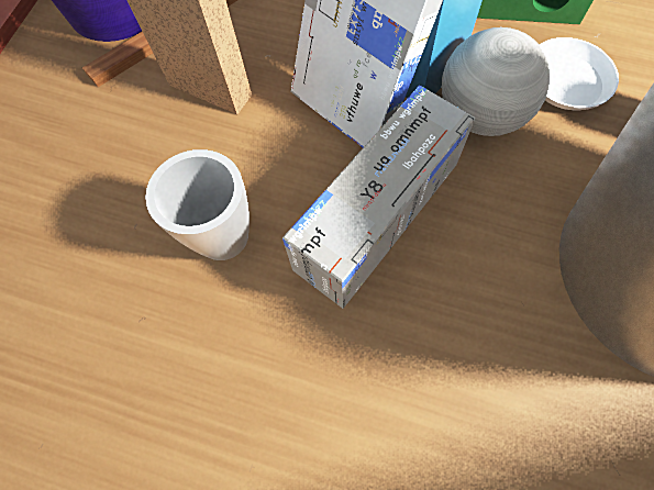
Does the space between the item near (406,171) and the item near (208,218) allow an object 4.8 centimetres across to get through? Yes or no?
No.

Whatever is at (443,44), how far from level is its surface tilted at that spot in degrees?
90°.

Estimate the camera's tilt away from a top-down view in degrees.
22°.

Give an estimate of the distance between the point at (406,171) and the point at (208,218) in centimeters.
11.9 centimetres.

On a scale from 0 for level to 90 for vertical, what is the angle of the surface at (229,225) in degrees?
87°.

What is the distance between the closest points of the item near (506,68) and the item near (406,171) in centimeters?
1.2 centimetres.

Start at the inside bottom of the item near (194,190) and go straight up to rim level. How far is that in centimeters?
5.5 centimetres.

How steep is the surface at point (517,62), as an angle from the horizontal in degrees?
22°.

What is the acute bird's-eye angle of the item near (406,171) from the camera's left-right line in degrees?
51°.

